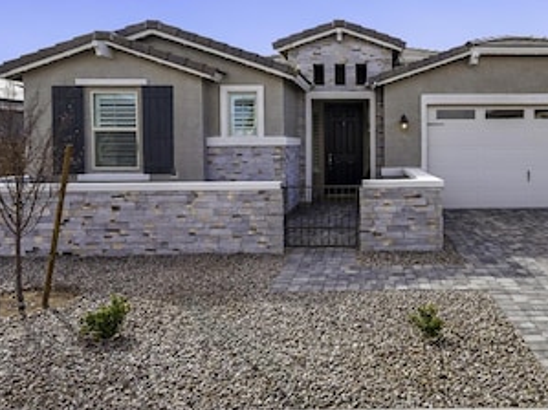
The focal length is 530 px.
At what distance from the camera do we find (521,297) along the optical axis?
549 cm

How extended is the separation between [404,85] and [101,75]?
6205 millimetres

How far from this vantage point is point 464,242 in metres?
8.18

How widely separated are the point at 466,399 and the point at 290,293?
109 inches

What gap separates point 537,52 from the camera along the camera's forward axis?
10314 millimetres

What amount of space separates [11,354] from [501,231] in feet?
23.7

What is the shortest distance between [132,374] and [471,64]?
9.26 metres

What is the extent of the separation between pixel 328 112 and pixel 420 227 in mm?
6779

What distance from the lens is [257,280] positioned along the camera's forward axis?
263 inches

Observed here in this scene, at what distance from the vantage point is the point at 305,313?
541cm

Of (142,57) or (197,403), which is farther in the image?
(142,57)

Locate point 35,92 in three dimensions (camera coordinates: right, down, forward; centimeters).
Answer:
(-463, -230, 1140)

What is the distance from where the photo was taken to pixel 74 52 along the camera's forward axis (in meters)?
11.0

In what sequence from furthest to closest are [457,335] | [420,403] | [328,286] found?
1. [328,286]
2. [457,335]
3. [420,403]

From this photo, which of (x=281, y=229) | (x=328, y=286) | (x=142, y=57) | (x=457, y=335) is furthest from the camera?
(x=142, y=57)

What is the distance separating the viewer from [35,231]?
8594 mm

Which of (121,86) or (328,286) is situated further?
(121,86)

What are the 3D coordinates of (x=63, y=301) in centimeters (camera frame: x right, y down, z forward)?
(-223, 102, 642)

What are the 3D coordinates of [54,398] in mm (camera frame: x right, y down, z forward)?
(-1478, 1326, 4173)

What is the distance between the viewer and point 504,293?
222 inches

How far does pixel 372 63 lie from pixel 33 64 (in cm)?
790

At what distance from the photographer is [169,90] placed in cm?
1097

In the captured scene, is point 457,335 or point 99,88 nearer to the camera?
point 457,335
